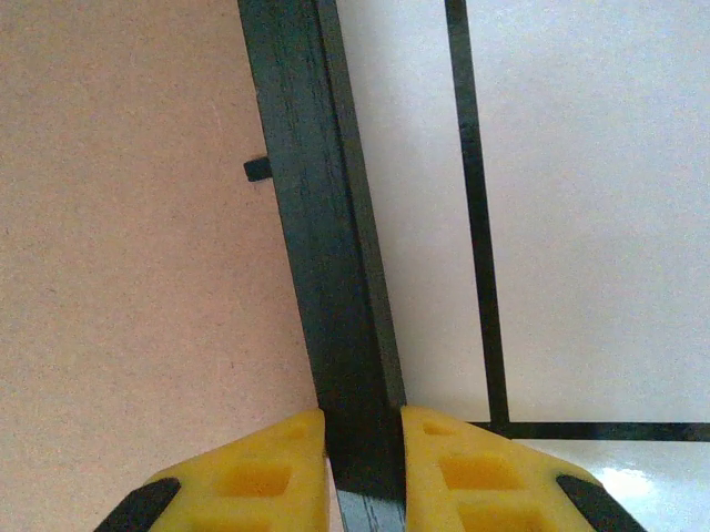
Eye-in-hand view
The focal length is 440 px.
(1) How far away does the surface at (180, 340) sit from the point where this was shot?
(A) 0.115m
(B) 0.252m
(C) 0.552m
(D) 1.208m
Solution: (A)
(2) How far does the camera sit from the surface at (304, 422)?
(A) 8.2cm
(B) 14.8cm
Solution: (A)
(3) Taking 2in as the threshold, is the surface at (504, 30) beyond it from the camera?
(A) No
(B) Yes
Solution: (B)
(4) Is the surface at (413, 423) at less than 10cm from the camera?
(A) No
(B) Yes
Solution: (B)
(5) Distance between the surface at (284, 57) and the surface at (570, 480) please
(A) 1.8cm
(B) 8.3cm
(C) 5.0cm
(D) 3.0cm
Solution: (B)
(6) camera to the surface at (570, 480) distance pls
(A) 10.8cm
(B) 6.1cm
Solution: (B)
